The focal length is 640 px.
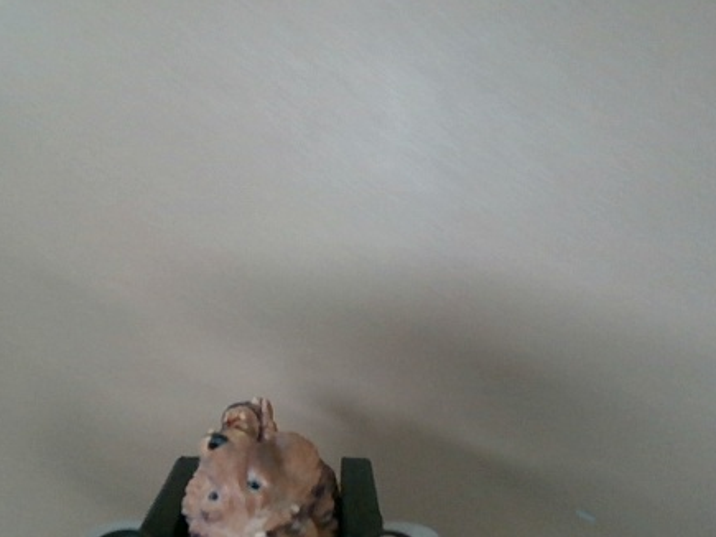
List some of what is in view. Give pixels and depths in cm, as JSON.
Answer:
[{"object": "lion statue", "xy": [260, 503], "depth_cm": 12.2}]

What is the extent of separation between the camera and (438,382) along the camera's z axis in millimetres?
254

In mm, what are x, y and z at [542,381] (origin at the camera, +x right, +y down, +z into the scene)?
(70, 43, 249)

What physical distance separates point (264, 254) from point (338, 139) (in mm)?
55

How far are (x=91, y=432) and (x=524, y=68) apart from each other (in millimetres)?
234

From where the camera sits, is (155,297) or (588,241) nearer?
(588,241)

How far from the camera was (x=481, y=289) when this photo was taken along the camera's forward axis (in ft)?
0.81

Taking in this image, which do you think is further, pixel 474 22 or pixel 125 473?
pixel 125 473

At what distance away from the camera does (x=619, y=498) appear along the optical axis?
249mm

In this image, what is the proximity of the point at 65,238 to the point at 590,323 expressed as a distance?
0.713 feet

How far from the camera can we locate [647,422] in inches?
9.66

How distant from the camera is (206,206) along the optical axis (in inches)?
10.18

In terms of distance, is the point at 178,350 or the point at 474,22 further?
the point at 178,350

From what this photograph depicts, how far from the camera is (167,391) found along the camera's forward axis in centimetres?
26.8

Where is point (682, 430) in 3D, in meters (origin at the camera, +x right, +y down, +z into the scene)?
(0.119, 0.060, 0.244)

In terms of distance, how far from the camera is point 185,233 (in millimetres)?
261

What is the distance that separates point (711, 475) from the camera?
0.24 metres

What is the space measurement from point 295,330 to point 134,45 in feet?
0.45
